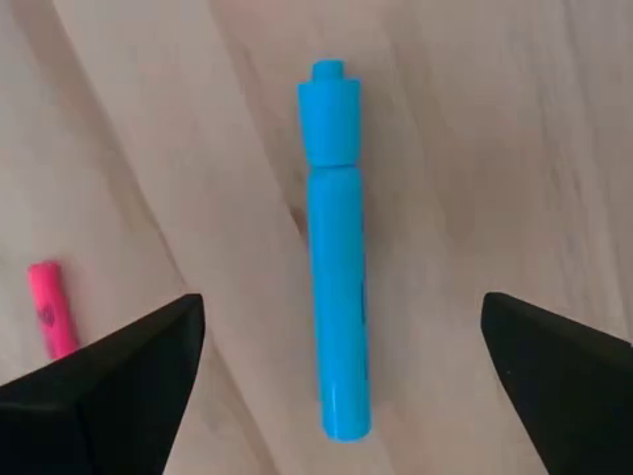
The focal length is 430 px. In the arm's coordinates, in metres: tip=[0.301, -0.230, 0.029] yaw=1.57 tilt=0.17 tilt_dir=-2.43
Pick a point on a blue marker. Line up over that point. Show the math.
Blue marker: at (334, 251)
Where the gripper would land: (351, 283)
Offset right in the picture ≈ -0.005 m
Offset up in the picture ≈ 0.011 m
Picture right, in the arm's axes = (cos(yaw), sin(yaw)) = (cos(1.57), sin(1.57)) = (0.001, 1.000)
Picture up, in the arm's axes = (-sin(yaw), cos(yaw)) = (-1.000, 0.001)
Move = offset right × picture right + offset up × picture up = -0.005 × (0.001, 1.000) + 0.011 × (-1.000, 0.001) = (-0.011, -0.005) m
Goal = tip + move = (0.301, -0.230) + (-0.011, -0.005) = (0.290, -0.235) m
Length of the move = √((-0.011)² + (-0.005)²) = 0.012 m
Lined up already (within 0.02 m)? 0.012 < 0.02, so yes
